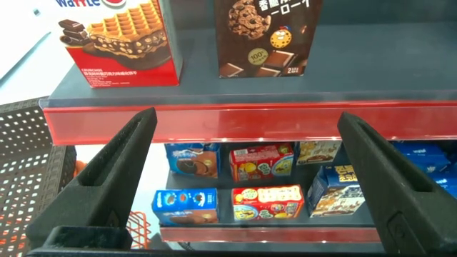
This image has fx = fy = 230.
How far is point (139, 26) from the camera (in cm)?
19.5
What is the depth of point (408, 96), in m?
0.22
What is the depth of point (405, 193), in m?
0.08
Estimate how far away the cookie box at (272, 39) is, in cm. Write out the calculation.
True size ≈ 8.8 cm
Edges: (216, 39), (313, 39)
Size in pixels = 313 − 216 = 97 px
Depth = focal length × true size / size in pixels = 230 × 8.8 / 97 = 20.9 cm
